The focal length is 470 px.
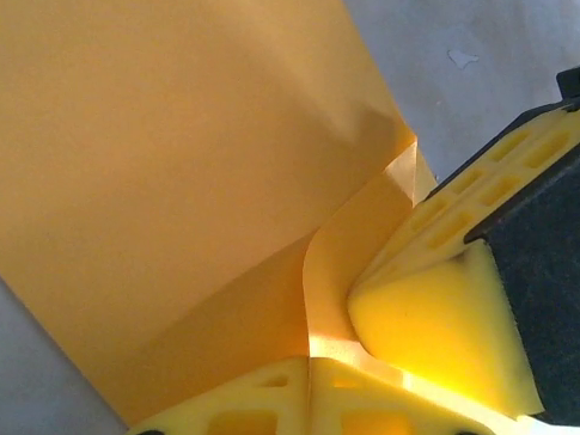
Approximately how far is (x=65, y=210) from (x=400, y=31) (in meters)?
0.102

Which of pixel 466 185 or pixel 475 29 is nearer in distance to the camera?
pixel 466 185

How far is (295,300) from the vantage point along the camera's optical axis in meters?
0.102

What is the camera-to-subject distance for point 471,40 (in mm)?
154

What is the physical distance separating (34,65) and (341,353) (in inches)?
3.24

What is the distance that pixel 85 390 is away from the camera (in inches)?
3.01

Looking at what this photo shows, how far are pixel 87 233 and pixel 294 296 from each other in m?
0.044

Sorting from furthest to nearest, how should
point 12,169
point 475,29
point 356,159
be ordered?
point 475,29
point 356,159
point 12,169

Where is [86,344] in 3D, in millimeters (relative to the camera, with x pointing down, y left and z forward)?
(21, 33, 77)

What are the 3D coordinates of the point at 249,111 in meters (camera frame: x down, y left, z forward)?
(-0.023, 0.009, 0.100)

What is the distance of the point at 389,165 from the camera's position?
0.123 metres

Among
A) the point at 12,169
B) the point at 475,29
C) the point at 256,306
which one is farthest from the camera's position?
the point at 475,29

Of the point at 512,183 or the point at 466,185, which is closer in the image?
the point at 512,183

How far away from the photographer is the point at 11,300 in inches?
2.84

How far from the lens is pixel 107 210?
0.267ft

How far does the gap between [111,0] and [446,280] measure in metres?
0.078

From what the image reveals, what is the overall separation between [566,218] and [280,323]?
5.7 cm

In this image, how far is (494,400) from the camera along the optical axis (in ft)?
0.271

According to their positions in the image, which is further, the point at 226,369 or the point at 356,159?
the point at 356,159

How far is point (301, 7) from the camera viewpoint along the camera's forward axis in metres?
0.112

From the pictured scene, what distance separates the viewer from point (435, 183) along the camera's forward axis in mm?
134

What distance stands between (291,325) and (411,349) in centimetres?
2.5

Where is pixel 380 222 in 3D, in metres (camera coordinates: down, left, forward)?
(0.001, -0.023, 0.119)
